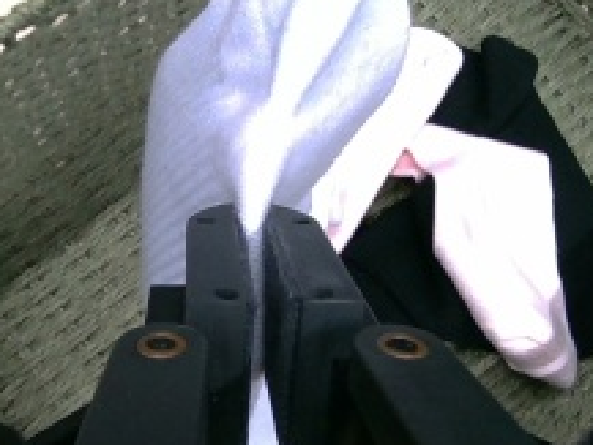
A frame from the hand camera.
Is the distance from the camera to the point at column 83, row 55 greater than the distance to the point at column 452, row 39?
No

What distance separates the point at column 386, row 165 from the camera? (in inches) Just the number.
12.0

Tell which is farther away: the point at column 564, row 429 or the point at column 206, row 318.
point at column 564, row 429

